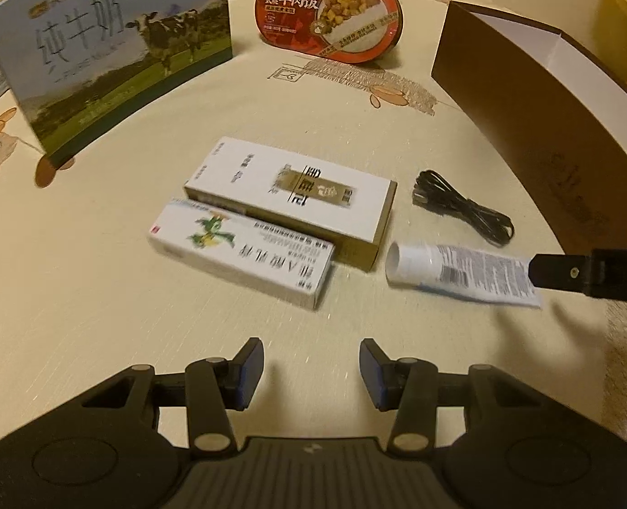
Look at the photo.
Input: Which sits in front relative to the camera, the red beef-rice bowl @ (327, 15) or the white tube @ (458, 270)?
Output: the white tube
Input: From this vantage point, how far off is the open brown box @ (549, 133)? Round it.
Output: 24 centimetres
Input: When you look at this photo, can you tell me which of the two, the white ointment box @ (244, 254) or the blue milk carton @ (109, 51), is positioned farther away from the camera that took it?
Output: the blue milk carton
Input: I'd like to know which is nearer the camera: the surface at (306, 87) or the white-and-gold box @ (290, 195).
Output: the white-and-gold box @ (290, 195)
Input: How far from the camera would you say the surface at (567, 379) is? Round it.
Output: 20 centimetres
